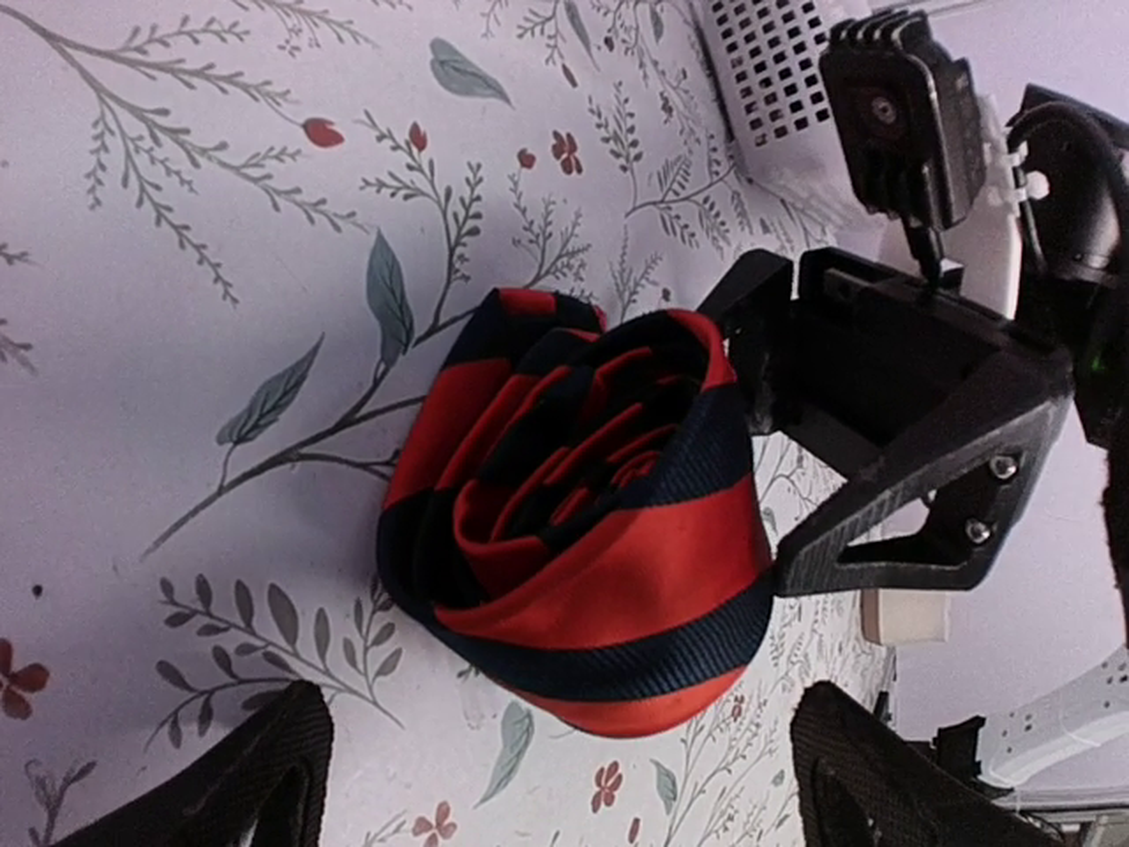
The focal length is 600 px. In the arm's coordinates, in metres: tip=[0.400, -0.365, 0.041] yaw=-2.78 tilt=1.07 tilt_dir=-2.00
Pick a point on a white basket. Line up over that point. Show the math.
White basket: pixel (766, 43)
Going straight down, the gripper lands at: (562, 720)
Error right in the picture ≈ 0.168 m
Error up in the picture ≈ 0.295 m
Picture right, in the arm's axes = (cos(yaw), sin(yaw)) = (cos(-2.78), sin(-2.78)) = (-0.935, -0.354)
Picture up, in the arm's axes = (-sin(yaw), cos(yaw)) = (0.354, -0.935)
Move = error right × picture right + error up × picture up = 0.168 × (-0.935, -0.354) + 0.295 × (0.354, -0.935) = (-0.053, -0.335) m
New position = tip + move = (0.400, -0.365) + (-0.053, -0.335) = (0.347, -0.700) m
Distance to move = √((-0.053)² + (-0.335)²) = 0.339 m
Lined up already (within 0.02 m)? 0.339 ≥ 0.02, so no
